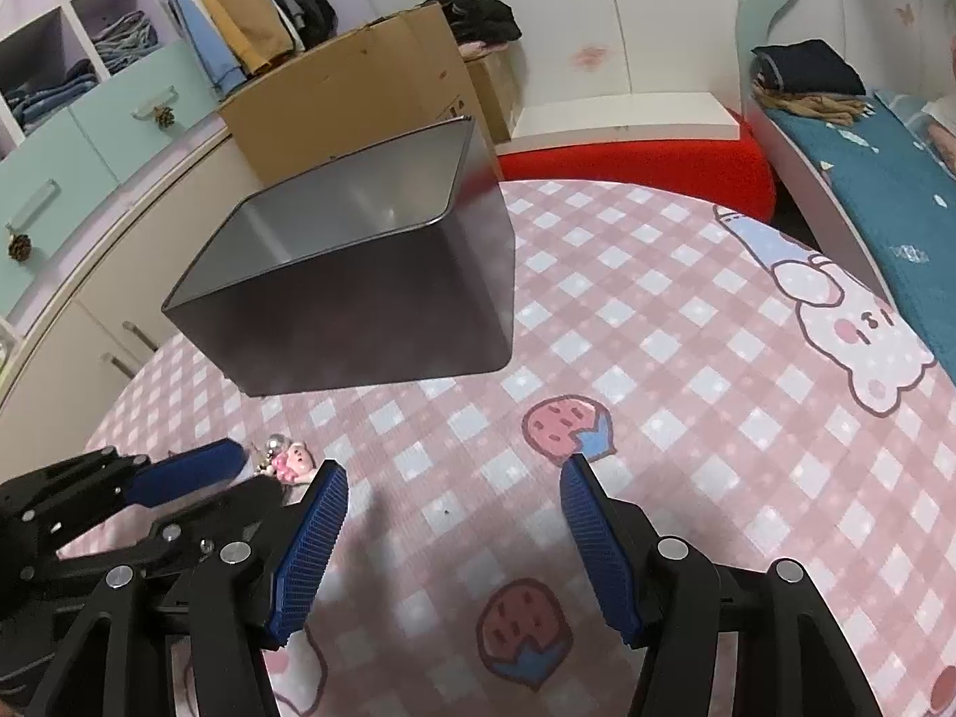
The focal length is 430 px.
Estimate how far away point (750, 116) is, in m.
0.876
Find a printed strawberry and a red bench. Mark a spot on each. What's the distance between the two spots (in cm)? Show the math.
Printed strawberry: pixel (568, 426), depth ≈ 13.7 cm
Red bench: pixel (635, 168), depth ≈ 94.7 cm
Difference in the image plane ≈ 70.3 cm
Depth difference = 94.7 - 13.7 = 81.0 cm
Total distance = sqrt(difference in the image plane^2 + depth difference^2) = sqrt(70.3^2 + 81.0^2) = 107.3 cm
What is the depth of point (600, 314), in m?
0.161
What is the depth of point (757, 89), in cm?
76.4
